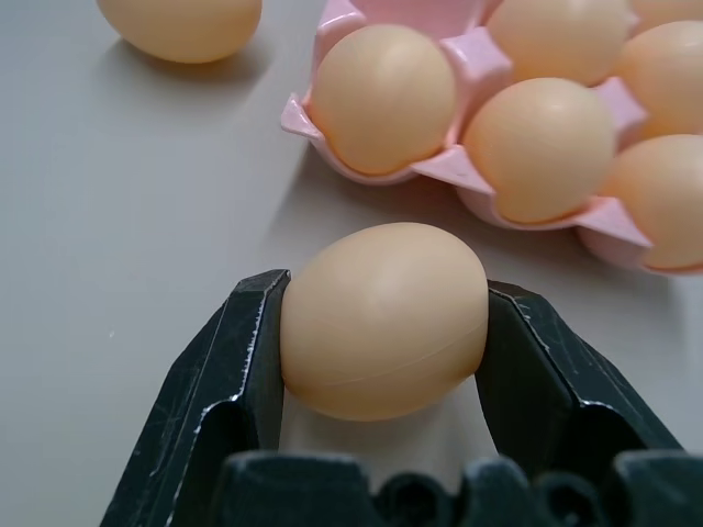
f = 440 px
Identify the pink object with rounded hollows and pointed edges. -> It is an egg carton or egg tray.
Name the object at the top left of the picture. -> A light brown egg
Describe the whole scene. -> A dark two-fingered gripper is positioned around a light brown egg above a pale grey surface. A pink carton holding several more eggs is at the upper right, and another egg lies on the surface at the upper left.
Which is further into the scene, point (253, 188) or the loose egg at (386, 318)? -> point (253, 188)
